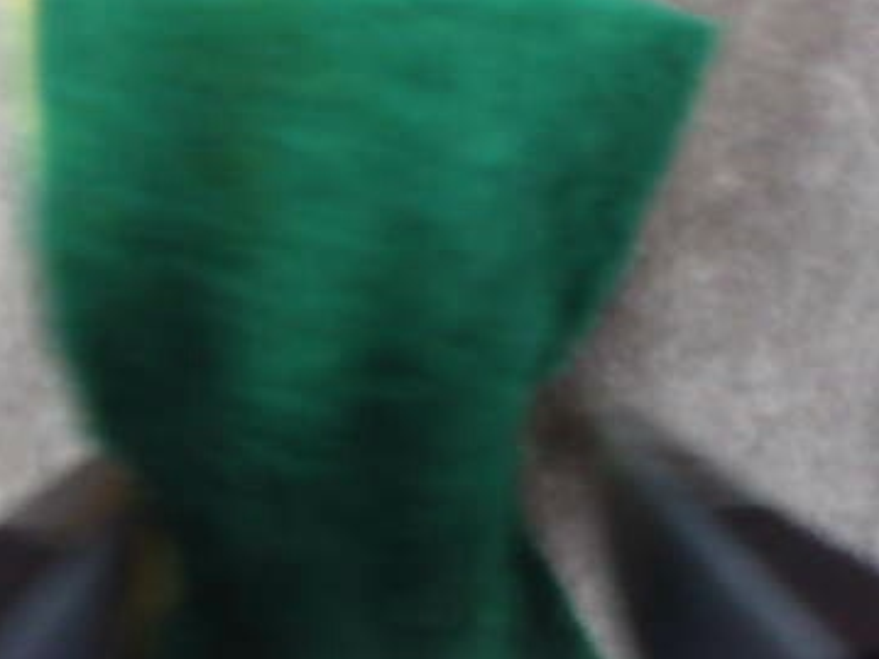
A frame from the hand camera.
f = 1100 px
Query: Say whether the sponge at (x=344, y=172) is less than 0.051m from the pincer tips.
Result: yes
